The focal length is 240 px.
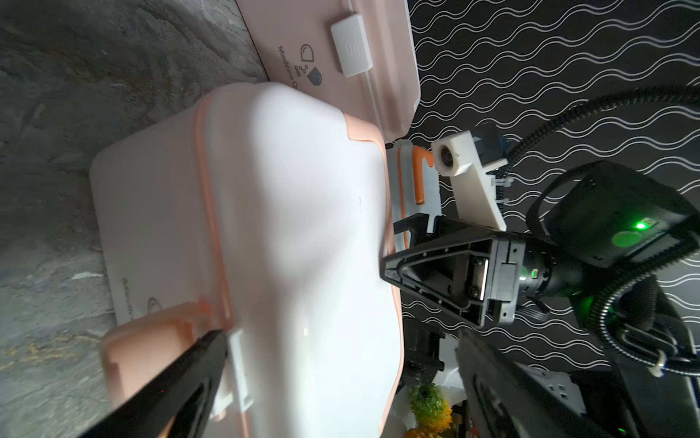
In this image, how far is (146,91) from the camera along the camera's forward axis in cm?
18.8

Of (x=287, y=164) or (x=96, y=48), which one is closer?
(x=287, y=164)

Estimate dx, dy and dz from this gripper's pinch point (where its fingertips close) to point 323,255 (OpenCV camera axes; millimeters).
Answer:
(-11, -28, 29)

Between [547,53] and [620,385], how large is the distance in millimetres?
549

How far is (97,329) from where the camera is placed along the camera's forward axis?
6.17 inches

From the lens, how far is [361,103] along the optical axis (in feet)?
0.89

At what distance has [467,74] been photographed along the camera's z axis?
0.57 metres

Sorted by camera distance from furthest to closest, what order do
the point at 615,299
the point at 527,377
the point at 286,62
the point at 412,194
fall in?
the point at 412,194 → the point at 286,62 → the point at 615,299 → the point at 527,377

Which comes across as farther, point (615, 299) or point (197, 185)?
point (615, 299)

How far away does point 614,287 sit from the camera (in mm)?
203

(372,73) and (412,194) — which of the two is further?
(412,194)

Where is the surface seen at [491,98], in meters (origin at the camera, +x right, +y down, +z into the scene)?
(0.334, -0.232, 0.554)

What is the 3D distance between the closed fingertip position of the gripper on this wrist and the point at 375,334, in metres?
0.09

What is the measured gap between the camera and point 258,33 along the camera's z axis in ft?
0.91

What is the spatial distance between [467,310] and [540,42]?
1.917ft

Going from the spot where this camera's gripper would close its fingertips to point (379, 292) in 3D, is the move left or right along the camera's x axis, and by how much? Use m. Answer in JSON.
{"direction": "right", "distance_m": 0.026}

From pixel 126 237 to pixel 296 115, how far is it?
0.12 meters

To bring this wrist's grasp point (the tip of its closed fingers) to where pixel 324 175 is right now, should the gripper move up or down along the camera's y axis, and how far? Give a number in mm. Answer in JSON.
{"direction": "up", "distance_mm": 66}

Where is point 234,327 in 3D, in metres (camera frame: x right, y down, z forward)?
(-0.046, 0.047, 0.102)

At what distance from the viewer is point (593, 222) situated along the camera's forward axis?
0.641 feet

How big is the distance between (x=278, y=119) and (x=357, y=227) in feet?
0.25

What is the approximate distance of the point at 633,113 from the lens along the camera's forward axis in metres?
0.46

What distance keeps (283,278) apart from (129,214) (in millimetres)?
100

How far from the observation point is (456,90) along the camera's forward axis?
585 millimetres

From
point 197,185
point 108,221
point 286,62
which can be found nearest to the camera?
point 197,185

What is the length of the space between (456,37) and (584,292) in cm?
56.6

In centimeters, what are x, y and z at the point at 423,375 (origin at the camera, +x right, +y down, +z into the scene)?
(13.3, 26.3, 41.0)
